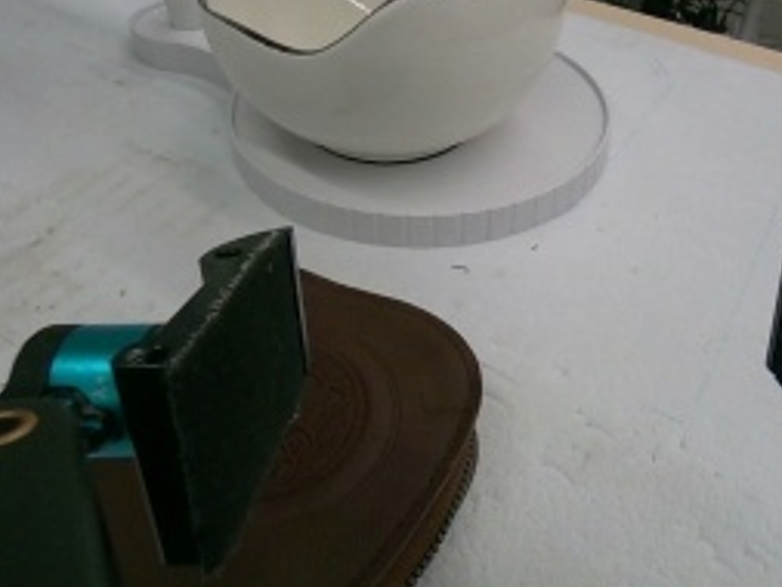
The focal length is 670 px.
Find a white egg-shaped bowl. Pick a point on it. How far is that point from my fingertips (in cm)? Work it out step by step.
Where the fingertips would meet: at (537, 344), depth ≈ 11.2 cm
White egg-shaped bowl: at (381, 35), depth ≈ 19.8 cm
Ahead = object depth - fingertip depth = 19.8 - 11.2 = 8.6 cm
Right of the fingertips ≈ -3.9 cm
Down from the fingertips ≈ -8.6 cm
Total distance = √(ahead² + right² + down²) = √(8.6² + (-3.9)² + (-8.6)²) = 12.8 cm
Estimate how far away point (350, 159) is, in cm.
26.4
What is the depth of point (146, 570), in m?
0.137
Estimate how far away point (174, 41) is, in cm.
32.8
